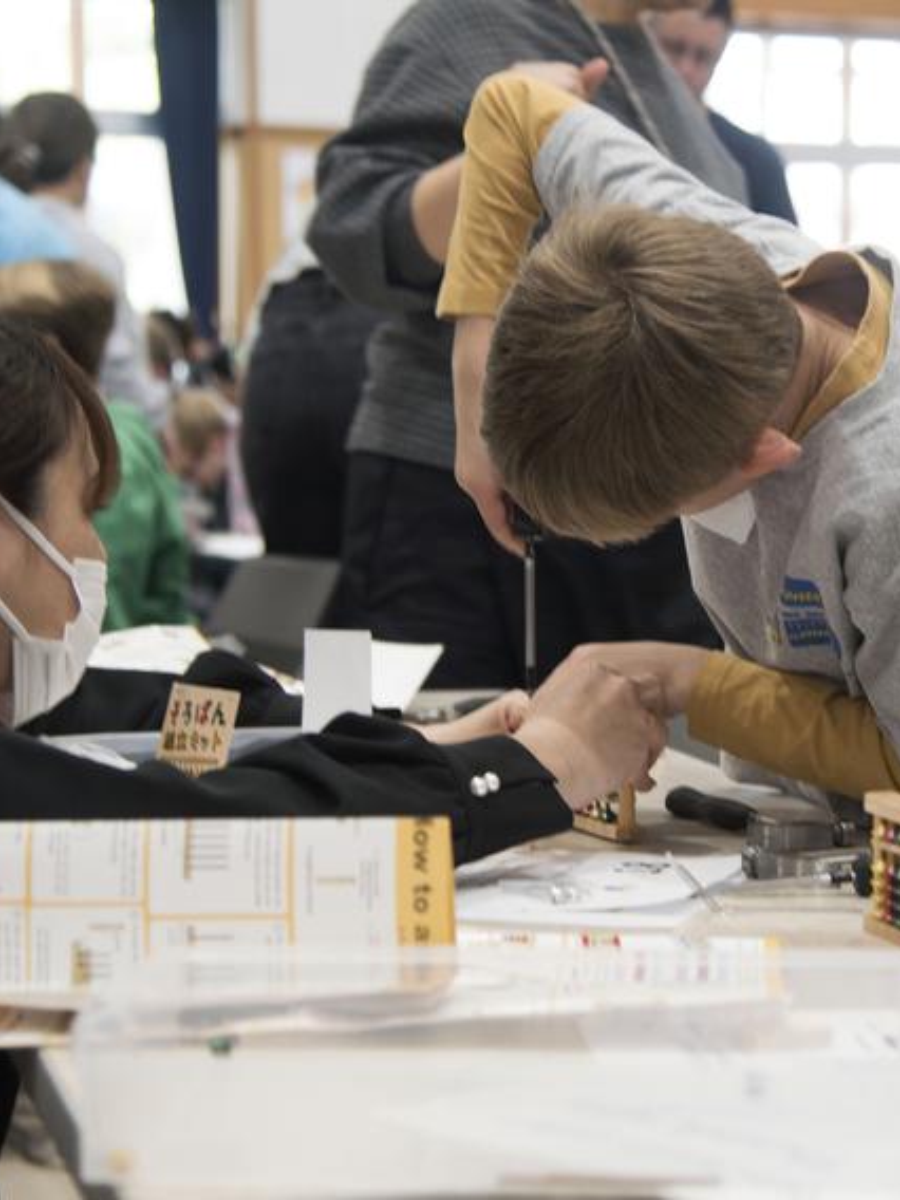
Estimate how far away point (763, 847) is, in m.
1.40
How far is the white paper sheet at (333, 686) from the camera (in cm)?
168.5
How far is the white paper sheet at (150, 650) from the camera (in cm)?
233.4
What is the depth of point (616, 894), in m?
1.36
